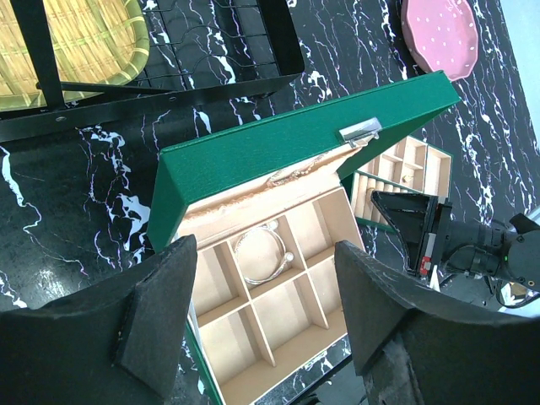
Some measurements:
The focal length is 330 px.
<question>Is the camera closer to the point at (227,173) than to the point at (183,287)? (Y/N)</question>
<answer>N</answer>
<question>Find the distance between the point at (366,228) and the camera. I need it in centimetres. Roughly is fine. Digits only.</question>
<answer>49</answer>
<question>Tell me the distance between the camera and the point at (465,172). I need it in centimetres. Roughly is fine. Digits only.</question>
<answer>62</answer>
